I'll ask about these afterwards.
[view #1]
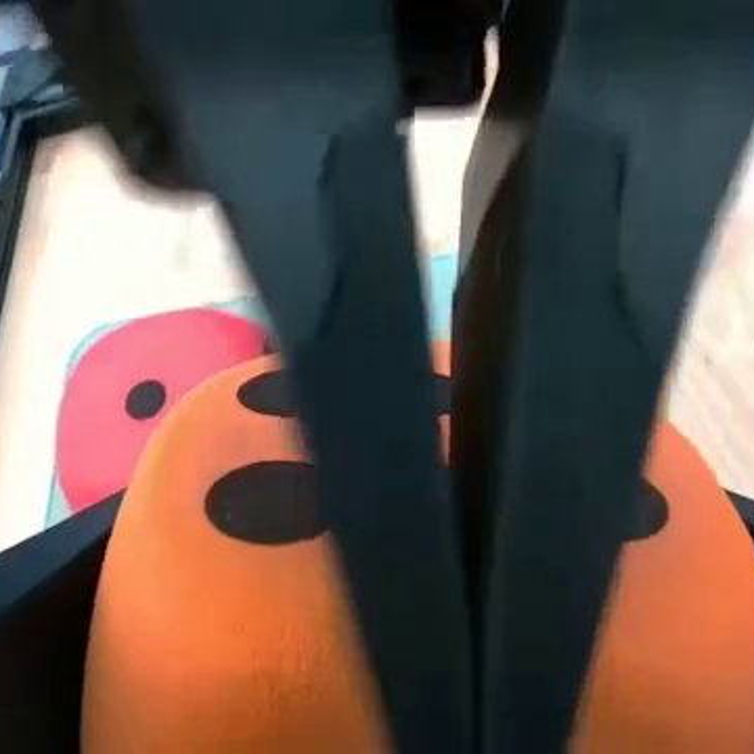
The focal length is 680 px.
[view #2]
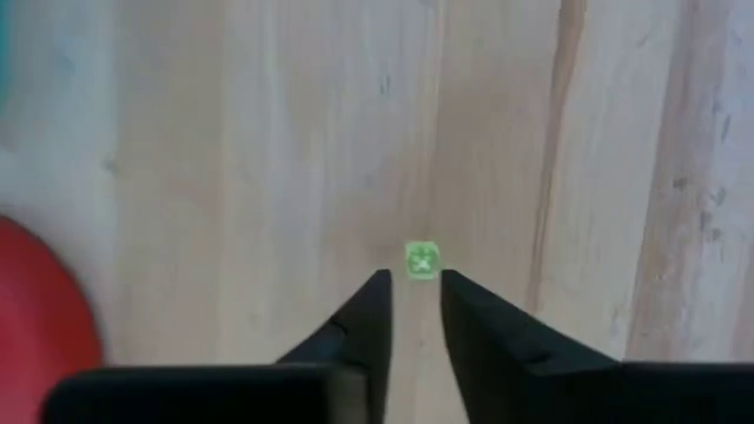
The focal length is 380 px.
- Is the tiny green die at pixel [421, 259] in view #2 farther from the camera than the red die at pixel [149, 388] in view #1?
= Nope
